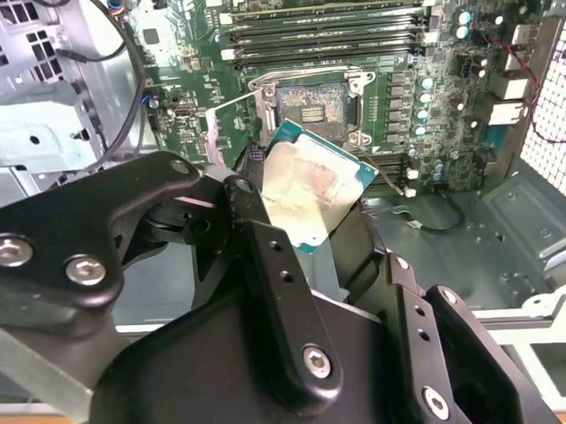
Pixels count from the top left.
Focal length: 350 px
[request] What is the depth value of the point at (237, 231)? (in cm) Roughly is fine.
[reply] approx. 9 cm
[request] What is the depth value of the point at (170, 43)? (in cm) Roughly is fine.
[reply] approx. 27 cm
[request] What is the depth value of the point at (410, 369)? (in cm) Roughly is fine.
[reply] approx. 7 cm
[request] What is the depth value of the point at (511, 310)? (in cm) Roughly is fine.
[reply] approx. 22 cm
